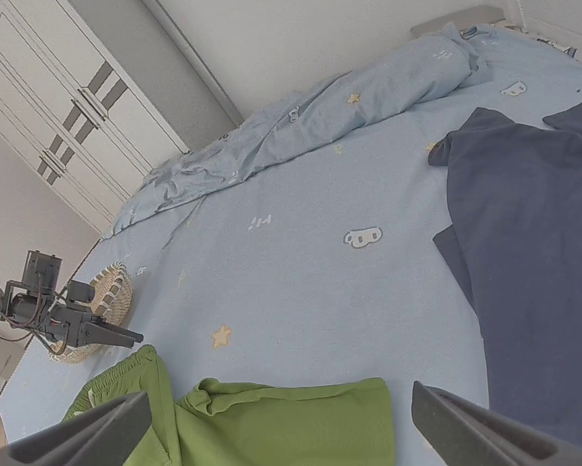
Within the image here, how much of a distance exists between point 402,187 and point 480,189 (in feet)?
0.385

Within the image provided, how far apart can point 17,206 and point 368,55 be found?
9.677ft

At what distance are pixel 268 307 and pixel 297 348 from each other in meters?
0.084

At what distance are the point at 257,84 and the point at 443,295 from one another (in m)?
1.695

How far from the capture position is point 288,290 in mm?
371

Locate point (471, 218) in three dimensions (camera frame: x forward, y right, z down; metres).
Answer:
(0.288, 0.203, -0.019)

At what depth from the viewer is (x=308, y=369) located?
0.893 feet

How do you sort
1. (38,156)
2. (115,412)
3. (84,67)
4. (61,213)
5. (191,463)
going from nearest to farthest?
(115,412) < (191,463) < (84,67) < (38,156) < (61,213)

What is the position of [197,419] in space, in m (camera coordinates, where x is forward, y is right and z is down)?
(0.263, -0.103, 0.205)

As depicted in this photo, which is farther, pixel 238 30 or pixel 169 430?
pixel 238 30

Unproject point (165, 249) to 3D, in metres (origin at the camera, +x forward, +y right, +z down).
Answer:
(0.700, -0.329, 0.040)

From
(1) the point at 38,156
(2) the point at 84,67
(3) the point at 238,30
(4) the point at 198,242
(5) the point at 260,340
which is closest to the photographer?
(5) the point at 260,340

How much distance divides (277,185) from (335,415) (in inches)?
19.09

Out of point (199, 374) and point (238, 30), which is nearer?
point (199, 374)

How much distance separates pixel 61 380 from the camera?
20.33 inches

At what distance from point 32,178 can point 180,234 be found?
2.337 meters

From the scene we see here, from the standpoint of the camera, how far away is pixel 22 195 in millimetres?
1867

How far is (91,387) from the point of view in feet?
1.152

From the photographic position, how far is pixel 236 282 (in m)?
0.446

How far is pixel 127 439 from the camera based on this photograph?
0.064 metres

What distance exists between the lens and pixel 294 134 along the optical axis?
684 millimetres

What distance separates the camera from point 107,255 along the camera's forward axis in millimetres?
1010

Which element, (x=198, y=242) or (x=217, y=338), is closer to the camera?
(x=217, y=338)
